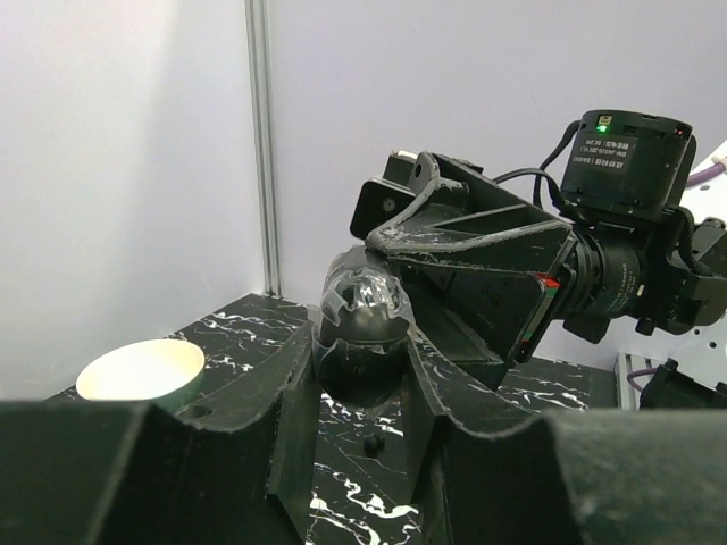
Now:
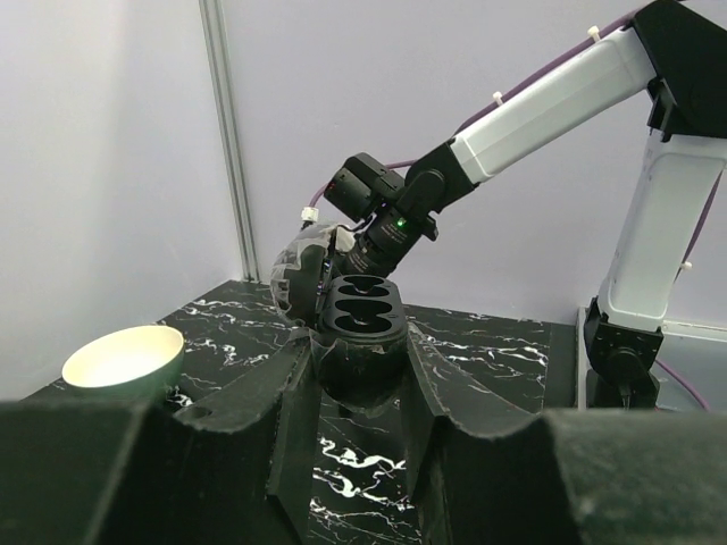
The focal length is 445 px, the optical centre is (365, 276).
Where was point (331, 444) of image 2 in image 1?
[356, 487]
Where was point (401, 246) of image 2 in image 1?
moved
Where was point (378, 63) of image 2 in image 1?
[425, 82]
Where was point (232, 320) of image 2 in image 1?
[252, 338]
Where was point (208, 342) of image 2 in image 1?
[227, 359]
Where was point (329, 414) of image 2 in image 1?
[354, 453]
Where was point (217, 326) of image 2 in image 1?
[237, 342]
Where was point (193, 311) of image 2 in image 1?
[212, 324]
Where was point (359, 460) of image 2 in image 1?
[387, 509]
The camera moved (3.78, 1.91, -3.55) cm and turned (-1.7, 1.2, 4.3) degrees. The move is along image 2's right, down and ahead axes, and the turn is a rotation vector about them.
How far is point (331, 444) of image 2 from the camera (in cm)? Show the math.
Same point in image 1: (356, 487)
Lens distortion: small
Without the rotation = (356, 487) rotated by (1.7, -1.2, -4.3) degrees = (362, 472)
Shift in x = 362 - 331 = 31 px
Pixels from centre = 362 - 365 = -3 px
Depth = (focal length · move right - pixels from centre · move ahead) / shift = (445 · 3.78 - (-3) · (-3.55)) / 31 = (1682.1 - 10.65) / 31 = 1671.45 / 31 = 53.9 cm
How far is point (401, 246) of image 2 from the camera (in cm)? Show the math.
Same point in image 1: it moved, so can't triangulate
Estimated depth ≈ 49.8 cm
